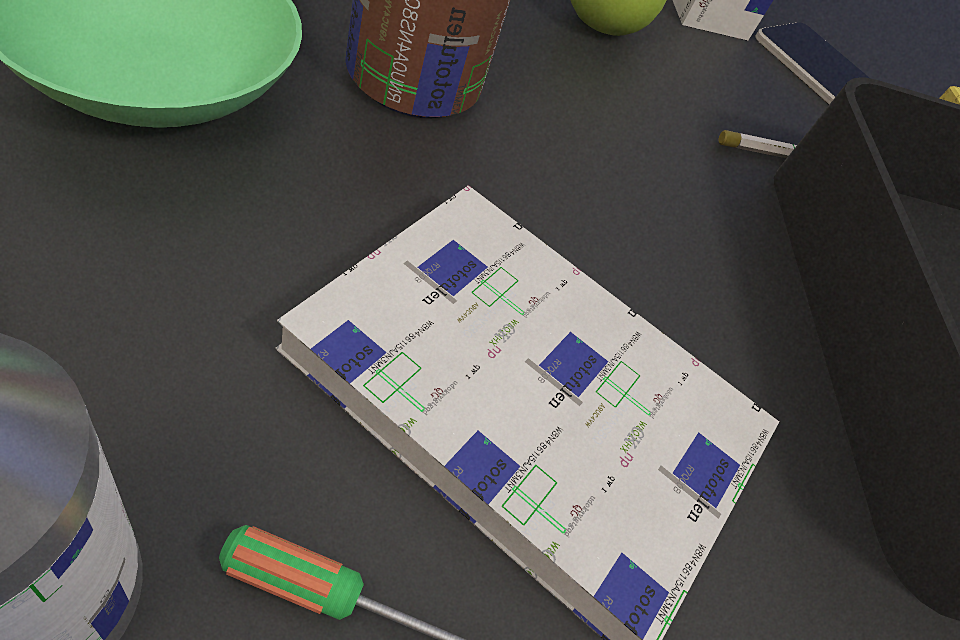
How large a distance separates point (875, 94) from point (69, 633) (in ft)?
1.674

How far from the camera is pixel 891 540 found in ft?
1.075

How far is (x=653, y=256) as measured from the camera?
411mm

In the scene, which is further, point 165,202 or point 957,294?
point 957,294

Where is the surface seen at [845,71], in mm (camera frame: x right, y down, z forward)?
(316, -215, 602)

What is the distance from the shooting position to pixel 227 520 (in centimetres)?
26.2

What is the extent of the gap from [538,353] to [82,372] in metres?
0.190

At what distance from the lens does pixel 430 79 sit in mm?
400

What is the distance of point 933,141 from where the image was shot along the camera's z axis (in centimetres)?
48.1

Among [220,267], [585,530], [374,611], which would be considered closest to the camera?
[374,611]

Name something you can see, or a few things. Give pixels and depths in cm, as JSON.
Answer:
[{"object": "book", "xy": [536, 409], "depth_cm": 30.0}]

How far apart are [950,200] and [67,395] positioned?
583 mm

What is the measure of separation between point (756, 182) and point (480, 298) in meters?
0.261

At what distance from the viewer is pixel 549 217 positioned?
0.407 metres

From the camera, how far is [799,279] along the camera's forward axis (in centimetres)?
43.4

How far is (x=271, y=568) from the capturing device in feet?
0.787

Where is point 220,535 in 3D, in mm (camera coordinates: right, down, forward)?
(-96, 80, 258)

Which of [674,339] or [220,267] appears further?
[674,339]
